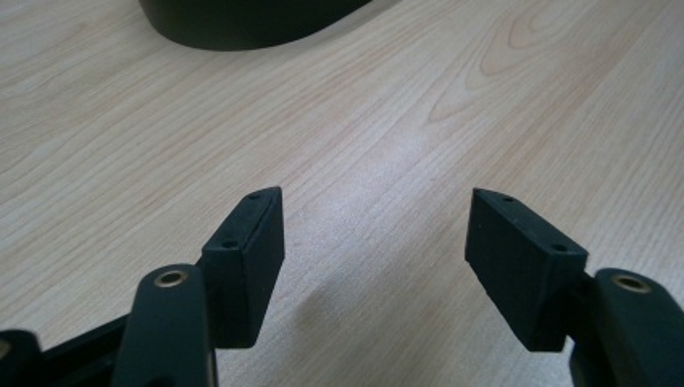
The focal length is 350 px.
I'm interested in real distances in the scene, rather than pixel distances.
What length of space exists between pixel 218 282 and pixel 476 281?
8.8 centimetres

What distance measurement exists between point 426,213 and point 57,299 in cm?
13.8

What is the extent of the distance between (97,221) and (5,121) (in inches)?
3.68

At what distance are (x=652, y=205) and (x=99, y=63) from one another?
28.1 centimetres

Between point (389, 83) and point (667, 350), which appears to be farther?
point (389, 83)

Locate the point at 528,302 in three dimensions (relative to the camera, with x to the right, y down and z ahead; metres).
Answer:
(0.039, 0.023, 0.073)

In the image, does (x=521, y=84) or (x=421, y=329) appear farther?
(x=521, y=84)

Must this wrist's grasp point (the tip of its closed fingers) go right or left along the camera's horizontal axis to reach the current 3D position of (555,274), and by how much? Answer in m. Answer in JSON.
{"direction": "right", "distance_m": 0.032}

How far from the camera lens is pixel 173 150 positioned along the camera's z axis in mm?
161

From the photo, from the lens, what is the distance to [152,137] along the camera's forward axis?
166 millimetres

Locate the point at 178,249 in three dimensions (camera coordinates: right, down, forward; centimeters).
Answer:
(-6.2, 2.1, 13.2)

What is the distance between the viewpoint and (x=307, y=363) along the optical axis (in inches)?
4.26

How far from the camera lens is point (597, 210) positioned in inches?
5.26

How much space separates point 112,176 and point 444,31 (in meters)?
0.19

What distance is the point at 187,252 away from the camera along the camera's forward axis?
5.17 inches

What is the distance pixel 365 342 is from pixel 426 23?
0.18 m

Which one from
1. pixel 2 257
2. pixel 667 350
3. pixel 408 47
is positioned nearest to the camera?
pixel 667 350

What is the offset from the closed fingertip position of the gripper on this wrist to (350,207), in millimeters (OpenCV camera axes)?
(-6, -2, 26)

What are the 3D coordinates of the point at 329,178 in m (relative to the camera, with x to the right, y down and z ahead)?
(-0.005, -0.007, 0.148)

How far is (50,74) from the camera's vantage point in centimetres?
19.7

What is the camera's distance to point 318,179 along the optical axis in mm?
148

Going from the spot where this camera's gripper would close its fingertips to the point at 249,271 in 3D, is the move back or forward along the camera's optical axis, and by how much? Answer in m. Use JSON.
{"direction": "back", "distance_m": 0.042}

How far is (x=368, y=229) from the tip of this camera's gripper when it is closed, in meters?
0.02

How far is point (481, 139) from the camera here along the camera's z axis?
0.512 ft

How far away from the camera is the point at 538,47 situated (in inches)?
7.52

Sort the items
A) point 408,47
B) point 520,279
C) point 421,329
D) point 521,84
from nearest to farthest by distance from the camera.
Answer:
1. point 520,279
2. point 421,329
3. point 521,84
4. point 408,47

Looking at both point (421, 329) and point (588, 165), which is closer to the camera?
point (421, 329)
